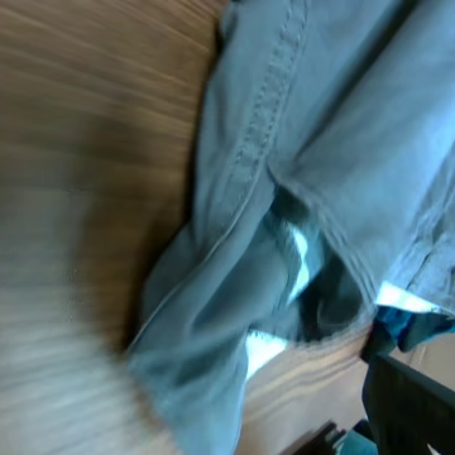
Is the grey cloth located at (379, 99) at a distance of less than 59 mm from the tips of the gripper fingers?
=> no
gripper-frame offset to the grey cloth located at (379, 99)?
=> 78 mm right, then 49 mm up, then 85 mm forward
